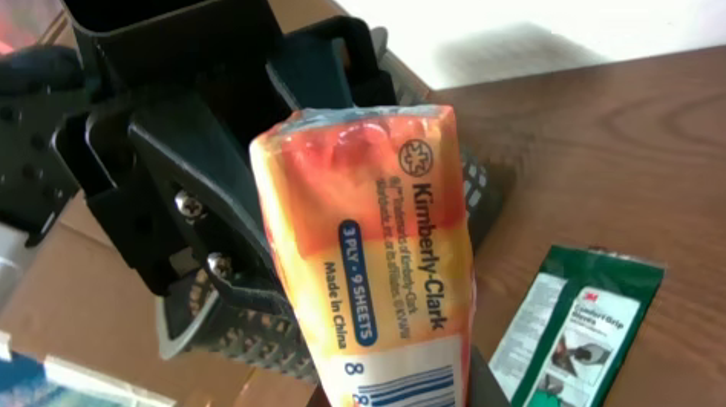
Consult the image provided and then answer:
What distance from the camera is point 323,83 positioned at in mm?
132

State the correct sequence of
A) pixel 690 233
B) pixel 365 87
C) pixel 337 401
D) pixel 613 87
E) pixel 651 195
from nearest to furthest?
1. pixel 337 401
2. pixel 365 87
3. pixel 690 233
4. pixel 651 195
5. pixel 613 87

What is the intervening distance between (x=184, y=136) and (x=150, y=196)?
42 mm

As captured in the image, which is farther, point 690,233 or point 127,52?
point 690,233

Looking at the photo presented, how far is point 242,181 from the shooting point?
11.1 cm

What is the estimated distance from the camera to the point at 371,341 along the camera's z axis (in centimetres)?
6.2

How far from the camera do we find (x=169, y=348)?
0.528 metres

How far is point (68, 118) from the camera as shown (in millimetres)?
147

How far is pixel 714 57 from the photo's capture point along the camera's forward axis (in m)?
0.522

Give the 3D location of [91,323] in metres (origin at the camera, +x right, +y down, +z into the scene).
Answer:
(-0.468, 0.208, 0.888)

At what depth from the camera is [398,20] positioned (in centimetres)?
91.5

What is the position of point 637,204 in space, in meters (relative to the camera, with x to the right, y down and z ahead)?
(0.287, 0.001, 0.498)

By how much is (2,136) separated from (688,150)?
21.66 inches

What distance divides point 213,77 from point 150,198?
43 mm

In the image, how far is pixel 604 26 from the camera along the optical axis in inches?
24.05

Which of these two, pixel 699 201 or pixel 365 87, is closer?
pixel 365 87

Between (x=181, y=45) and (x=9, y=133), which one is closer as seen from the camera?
(x=181, y=45)

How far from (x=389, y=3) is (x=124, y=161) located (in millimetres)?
824

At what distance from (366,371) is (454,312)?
0.013 m

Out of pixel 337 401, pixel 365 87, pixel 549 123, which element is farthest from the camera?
pixel 549 123

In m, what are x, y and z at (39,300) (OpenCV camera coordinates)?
(-0.533, 0.161, 0.853)

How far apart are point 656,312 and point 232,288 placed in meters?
0.413

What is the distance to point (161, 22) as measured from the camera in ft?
0.448
